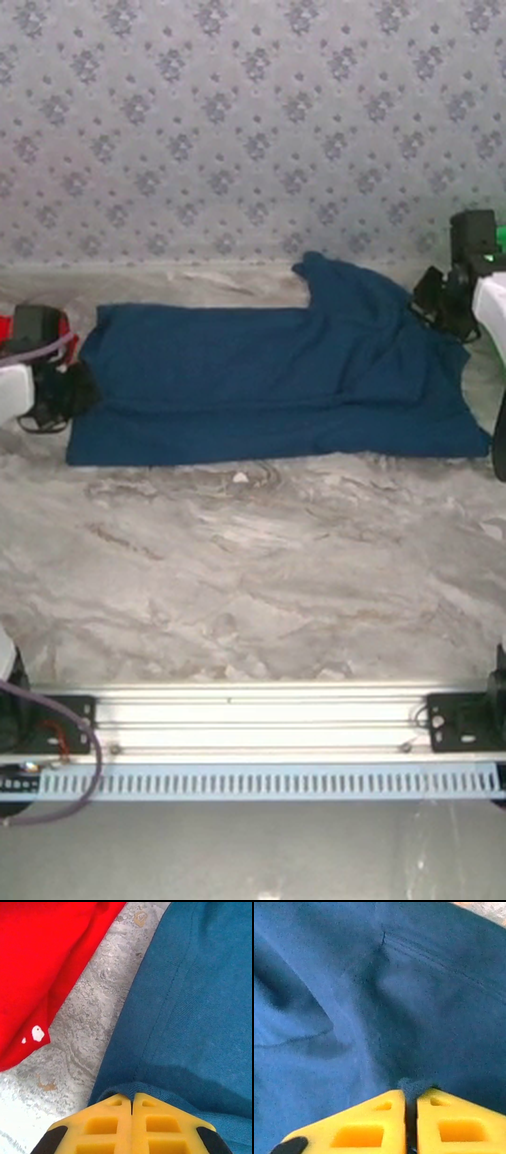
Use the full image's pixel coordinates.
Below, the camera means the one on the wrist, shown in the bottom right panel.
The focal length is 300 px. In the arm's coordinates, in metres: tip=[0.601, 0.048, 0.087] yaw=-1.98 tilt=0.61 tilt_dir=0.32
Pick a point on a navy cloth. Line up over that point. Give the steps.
Navy cloth: at (430, 1003)
Spot straight below the gripper: (457, 1063)
Error right in the picture ≈ -0.012 m
Error up in the picture ≈ 0.028 m
Picture right, in the arm's axes = (cos(yaw), sin(yaw)) = (cos(-1.98), sin(-1.98)) = (-0.398, -0.917)
Picture up, in the arm's axes = (-sin(yaw), cos(yaw)) = (0.917, -0.398)
Move = error right × picture right + error up × picture up = -0.012 × (-0.398, -0.917) + 0.028 × (0.917, -0.398) = (0.030, 0.000) m
New position = tip + move = (0.601, 0.048) + (0.030, 0.000) = (0.631, 0.048) m
Distance to move = √(0.030² + 0.000²) = 0.030 m
Lined up before the move (within 0.02 m)? 0.030 ≥ 0.02, so no
